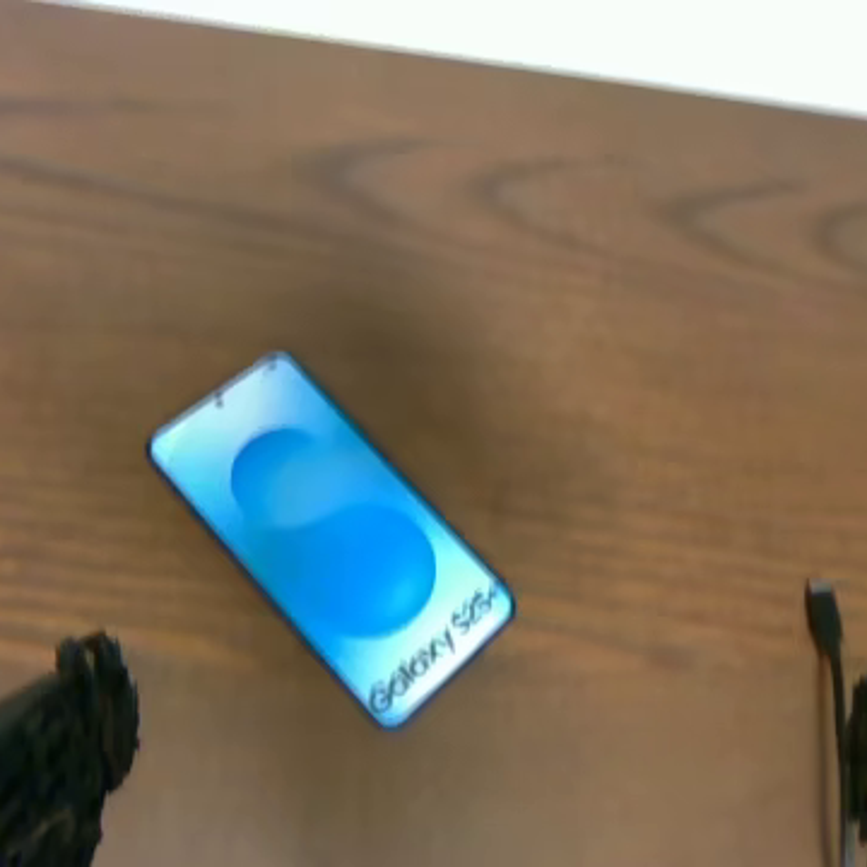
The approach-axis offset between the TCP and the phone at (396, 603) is nineteen centimetres.
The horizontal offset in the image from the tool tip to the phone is four centimetres to the left.
